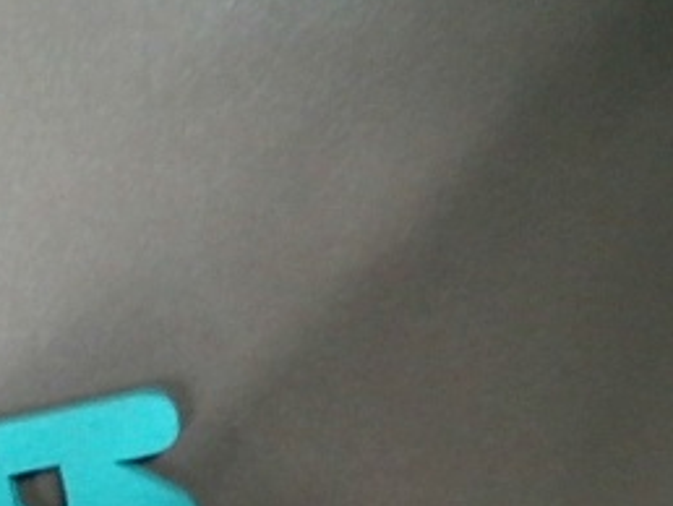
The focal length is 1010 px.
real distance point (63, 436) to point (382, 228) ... 6 centimetres
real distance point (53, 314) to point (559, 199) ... 8 centimetres
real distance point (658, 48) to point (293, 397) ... 8 centimetres
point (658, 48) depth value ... 17 centimetres
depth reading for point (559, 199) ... 17 centimetres
